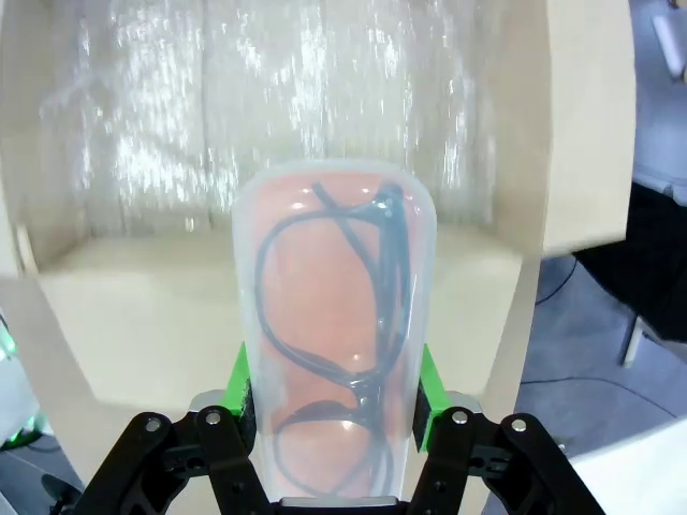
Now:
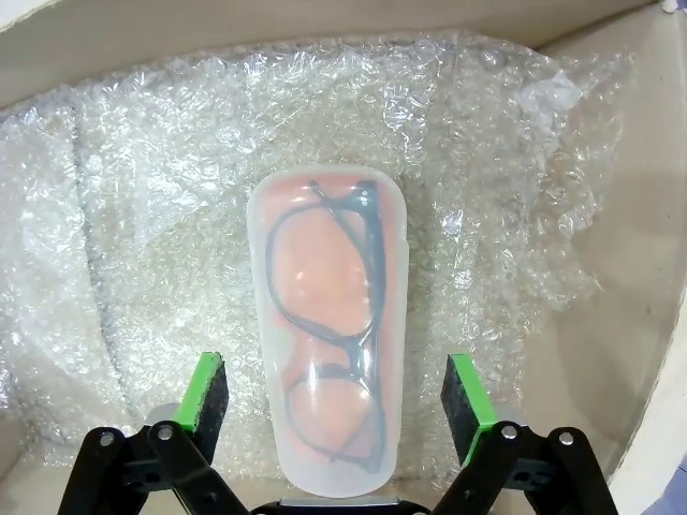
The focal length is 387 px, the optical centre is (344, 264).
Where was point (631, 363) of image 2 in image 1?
[538, 46]
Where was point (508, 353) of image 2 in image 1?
[477, 91]
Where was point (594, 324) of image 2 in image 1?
[516, 43]
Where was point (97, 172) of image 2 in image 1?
out of view
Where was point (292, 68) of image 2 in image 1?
out of view
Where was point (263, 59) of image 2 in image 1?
out of view
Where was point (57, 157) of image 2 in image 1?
out of view
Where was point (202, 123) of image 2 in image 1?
out of view
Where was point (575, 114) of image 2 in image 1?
out of view
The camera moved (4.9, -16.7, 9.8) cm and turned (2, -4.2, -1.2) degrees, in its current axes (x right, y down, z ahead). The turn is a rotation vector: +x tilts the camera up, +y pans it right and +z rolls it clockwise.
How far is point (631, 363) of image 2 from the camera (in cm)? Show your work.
In image 1: (538, 46)
Lens distortion: too large to triangulate
Depth by eye ≈ 10.1 cm
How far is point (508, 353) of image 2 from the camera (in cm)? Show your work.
In image 1: (477, 91)
Lens distortion: too large to triangulate
Depth by eye ≈ 16.9 cm
